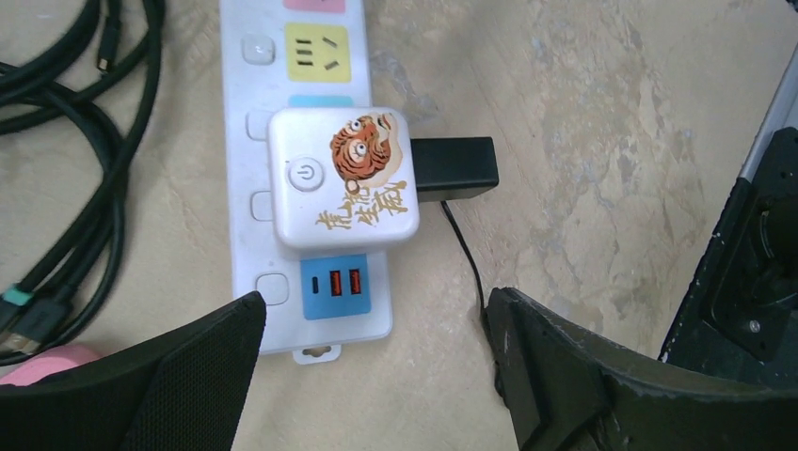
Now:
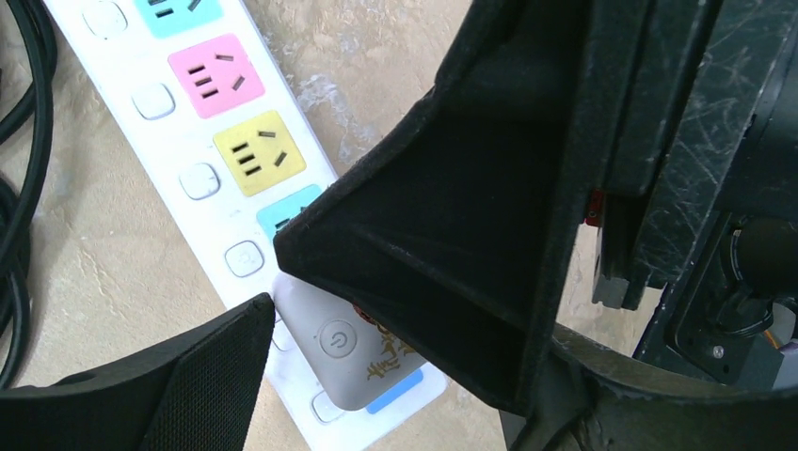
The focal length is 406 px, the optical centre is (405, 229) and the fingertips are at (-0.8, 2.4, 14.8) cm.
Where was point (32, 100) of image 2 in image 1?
[146, 44]
